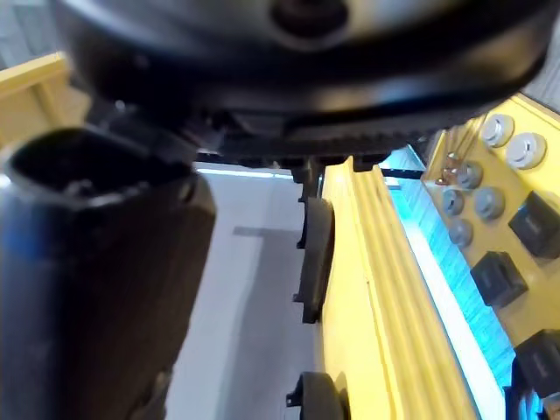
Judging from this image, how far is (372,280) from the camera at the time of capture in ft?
0.700

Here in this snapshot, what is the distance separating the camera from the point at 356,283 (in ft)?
0.822

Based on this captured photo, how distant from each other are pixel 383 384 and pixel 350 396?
0.095 meters

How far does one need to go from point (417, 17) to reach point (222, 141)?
0.043 metres

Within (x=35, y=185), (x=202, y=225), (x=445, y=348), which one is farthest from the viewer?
(x=445, y=348)

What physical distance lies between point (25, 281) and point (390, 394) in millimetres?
189

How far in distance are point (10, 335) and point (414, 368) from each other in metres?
0.193

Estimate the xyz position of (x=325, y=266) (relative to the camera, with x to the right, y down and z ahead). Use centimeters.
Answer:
(6.1, 7.9, 40.6)

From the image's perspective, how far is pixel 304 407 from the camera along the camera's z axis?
0.865ft

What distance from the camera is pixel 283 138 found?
0.062 metres

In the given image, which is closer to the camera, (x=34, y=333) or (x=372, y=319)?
(x=34, y=333)

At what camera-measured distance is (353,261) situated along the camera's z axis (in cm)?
26.6

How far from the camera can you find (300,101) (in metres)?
0.050

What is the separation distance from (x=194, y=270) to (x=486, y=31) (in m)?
0.075

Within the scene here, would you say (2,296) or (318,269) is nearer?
(2,296)

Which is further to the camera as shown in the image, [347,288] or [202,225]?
[347,288]

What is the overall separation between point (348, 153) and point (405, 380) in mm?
160

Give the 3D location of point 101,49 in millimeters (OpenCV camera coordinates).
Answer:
(-31, -28, 44)

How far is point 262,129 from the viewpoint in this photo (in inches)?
2.32

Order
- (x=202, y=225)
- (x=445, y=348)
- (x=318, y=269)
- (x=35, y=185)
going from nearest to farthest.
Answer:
(x=35, y=185) → (x=202, y=225) → (x=445, y=348) → (x=318, y=269)

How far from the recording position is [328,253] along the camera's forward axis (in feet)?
1.295

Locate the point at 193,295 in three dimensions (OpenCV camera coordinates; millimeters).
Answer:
(-25, 22, 71)

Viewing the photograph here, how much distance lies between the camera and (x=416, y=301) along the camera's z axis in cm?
19.9
